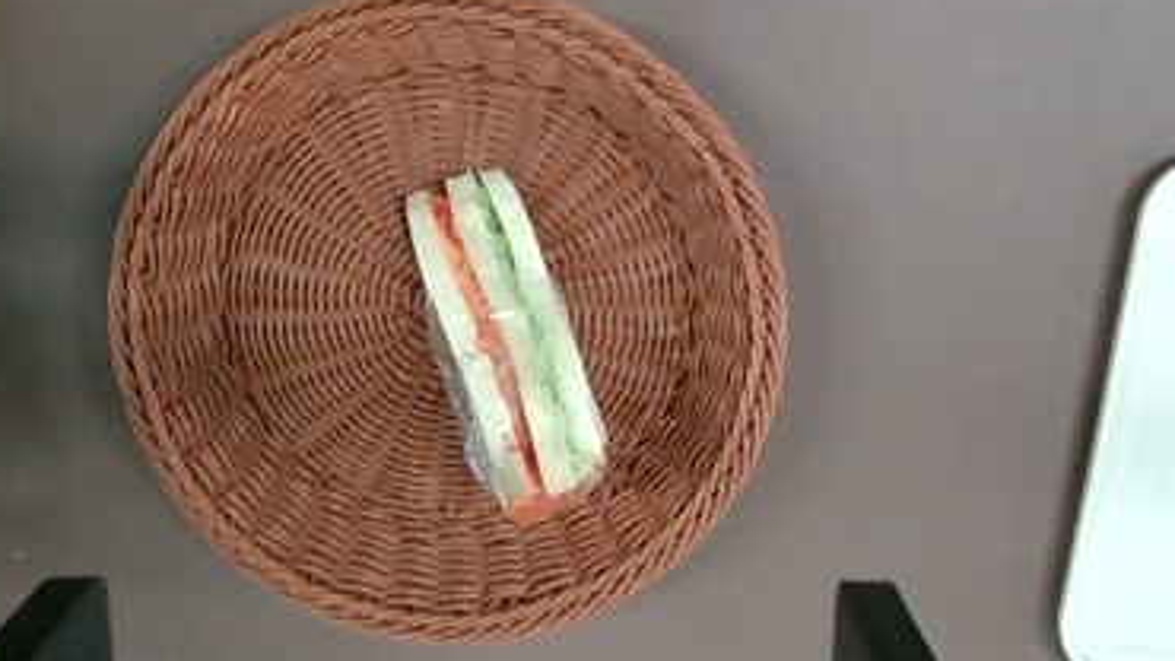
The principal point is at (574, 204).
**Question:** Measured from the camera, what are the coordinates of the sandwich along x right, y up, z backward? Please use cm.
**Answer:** -2.7, -5.6, -49.1

